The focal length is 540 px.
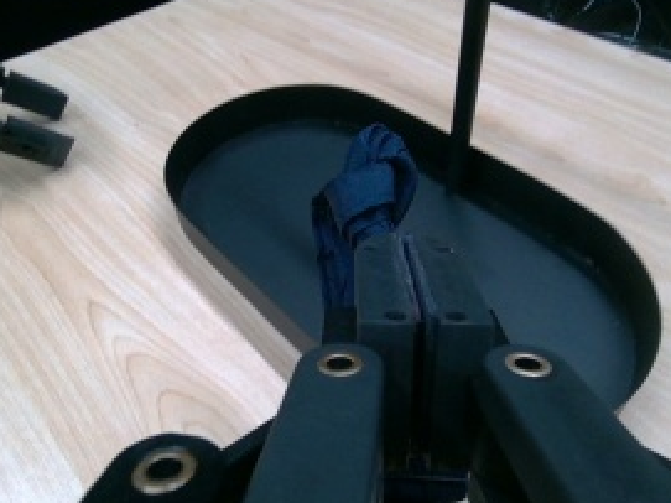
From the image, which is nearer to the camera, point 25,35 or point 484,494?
point 484,494

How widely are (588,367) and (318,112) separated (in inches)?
9.74

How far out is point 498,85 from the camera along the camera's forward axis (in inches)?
16.47

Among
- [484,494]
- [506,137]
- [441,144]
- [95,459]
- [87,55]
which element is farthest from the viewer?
[87,55]

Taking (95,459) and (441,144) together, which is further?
(441,144)

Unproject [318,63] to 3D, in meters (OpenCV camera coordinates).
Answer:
(-0.014, -0.160, 0.460)

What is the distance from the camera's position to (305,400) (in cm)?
6.4

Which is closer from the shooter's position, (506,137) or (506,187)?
(506,187)

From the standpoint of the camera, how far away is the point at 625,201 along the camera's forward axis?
0.319 metres

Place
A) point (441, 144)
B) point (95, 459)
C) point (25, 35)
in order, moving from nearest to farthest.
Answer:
point (95, 459) < point (441, 144) < point (25, 35)

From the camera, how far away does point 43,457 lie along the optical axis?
0.234 m

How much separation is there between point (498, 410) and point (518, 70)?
1.387 feet

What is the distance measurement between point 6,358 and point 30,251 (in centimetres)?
7.6

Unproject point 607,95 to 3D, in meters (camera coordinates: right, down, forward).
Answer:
(0.207, -0.119, 0.400)

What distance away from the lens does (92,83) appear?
1.508 feet

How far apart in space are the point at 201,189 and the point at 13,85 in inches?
6.80

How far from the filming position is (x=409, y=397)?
0.265 feet

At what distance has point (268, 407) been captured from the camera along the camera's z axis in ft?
0.796

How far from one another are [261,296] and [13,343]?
132mm

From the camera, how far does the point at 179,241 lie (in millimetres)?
320

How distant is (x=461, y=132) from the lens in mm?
294

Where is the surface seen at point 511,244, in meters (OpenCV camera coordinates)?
(0.099, -0.004, 0.298)

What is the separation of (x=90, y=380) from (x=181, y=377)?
0.044 metres
